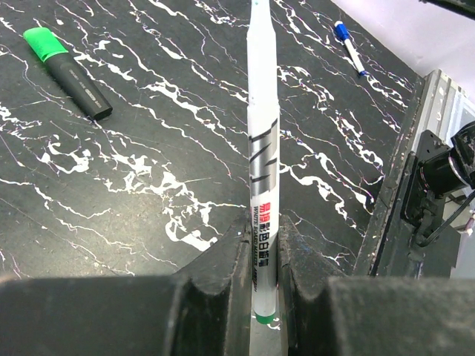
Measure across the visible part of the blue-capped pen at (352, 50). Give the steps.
Physical span ≈ 10.8 cm
Endpoints: (336, 23), (366, 74)
Span in the image = √((366 - 336)² + (74 - 23)²) = 59 px
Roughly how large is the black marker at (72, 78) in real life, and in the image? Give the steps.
Physical span ≈ 11.2 cm
Endpoints: (32, 28), (103, 117)
Span in the image = √((103 - 32)² + (117 - 28)²) = 114 px
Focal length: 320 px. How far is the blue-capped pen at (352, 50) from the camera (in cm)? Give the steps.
Distance from the camera = focal length · physical span / span in the image = 320 · 10.8 / 59 = 58.6 cm
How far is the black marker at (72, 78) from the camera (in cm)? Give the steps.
Distance from the camera = focal length · physical span / span in the image = 320 · 11.2 / 114 = 31.4 cm
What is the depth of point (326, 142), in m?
0.46
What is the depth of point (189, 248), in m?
0.32
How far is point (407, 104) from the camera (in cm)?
58.4
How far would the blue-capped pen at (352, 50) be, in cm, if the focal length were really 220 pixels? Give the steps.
Distance from the camera = focal length · physical span / span in the image = 220 · 10.8 / 59 = 40.3 cm
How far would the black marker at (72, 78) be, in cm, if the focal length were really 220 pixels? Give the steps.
Distance from the camera = focal length · physical span / span in the image = 220 · 11.2 / 114 = 21.6 cm
